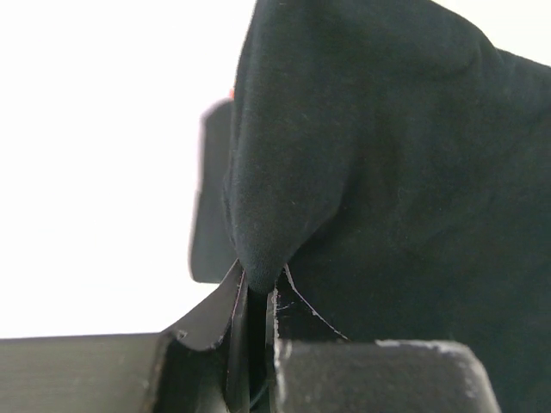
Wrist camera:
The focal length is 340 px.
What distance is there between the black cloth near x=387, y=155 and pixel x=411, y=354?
16.5 cm
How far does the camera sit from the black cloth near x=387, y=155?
18.5 cm
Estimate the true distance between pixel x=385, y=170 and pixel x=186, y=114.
31.2 cm
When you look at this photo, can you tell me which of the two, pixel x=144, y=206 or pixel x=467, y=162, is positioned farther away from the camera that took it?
pixel x=144, y=206
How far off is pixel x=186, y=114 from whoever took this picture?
42.3 cm
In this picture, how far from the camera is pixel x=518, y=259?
21.5 cm
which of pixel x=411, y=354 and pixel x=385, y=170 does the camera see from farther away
pixel x=385, y=170
